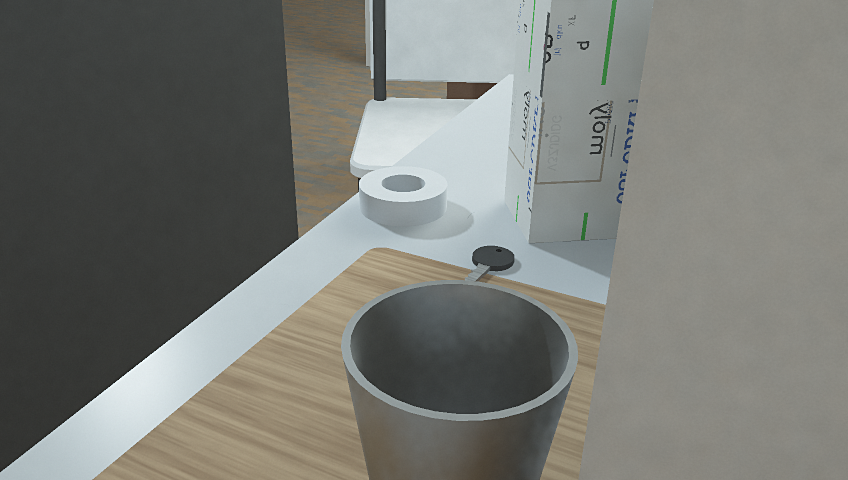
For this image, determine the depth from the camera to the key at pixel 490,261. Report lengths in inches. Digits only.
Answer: 18.3
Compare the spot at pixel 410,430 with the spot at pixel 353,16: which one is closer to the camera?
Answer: spot at pixel 410,430
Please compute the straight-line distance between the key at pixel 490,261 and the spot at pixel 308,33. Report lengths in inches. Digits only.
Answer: 160.6
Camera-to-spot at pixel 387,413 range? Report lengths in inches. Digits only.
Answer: 8.8
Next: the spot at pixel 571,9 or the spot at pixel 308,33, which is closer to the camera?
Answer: spot at pixel 571,9
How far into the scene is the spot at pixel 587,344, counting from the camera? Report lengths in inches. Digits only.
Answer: 15.6
